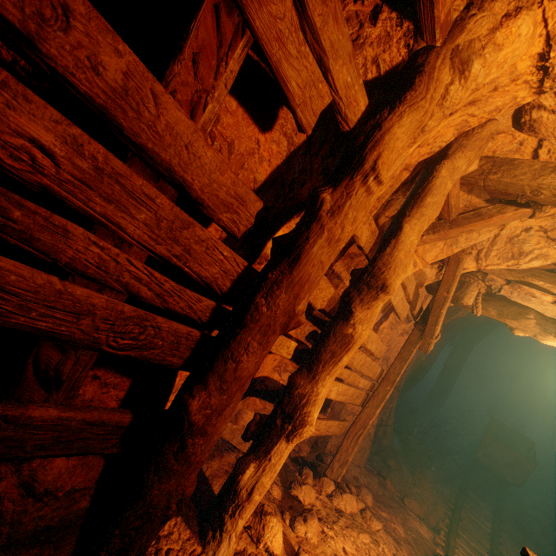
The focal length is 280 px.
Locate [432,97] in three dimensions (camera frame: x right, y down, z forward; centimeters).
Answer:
(97, -114, 176)

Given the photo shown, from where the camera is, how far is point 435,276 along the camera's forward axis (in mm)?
4211

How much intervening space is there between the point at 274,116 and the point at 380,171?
0.71 m

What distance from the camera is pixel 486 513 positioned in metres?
6.49

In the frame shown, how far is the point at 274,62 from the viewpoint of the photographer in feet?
4.15

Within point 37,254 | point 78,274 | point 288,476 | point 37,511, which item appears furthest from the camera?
point 288,476

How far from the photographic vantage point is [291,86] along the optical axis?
1358 millimetres

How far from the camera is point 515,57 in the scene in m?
1.93

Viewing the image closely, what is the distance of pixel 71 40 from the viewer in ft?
2.65

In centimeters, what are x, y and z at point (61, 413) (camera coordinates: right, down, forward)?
(-95, 59, 122)

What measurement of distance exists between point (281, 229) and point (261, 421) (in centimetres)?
173

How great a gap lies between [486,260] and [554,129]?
190 cm

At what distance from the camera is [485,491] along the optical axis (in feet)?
23.6

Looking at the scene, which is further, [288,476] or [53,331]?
[288,476]

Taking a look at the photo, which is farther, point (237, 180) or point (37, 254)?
point (237, 180)

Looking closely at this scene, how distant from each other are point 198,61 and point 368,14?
1322 mm

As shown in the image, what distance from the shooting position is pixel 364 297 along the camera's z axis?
2477mm

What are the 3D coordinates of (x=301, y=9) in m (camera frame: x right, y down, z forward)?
(0.11, -1.22, 1.27)

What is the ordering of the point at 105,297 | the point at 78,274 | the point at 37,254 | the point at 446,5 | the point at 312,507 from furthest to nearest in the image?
1. the point at 312,507
2. the point at 446,5
3. the point at 105,297
4. the point at 78,274
5. the point at 37,254

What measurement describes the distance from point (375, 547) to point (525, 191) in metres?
4.42

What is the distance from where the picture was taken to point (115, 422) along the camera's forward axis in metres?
1.42

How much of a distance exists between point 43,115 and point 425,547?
23.3 ft
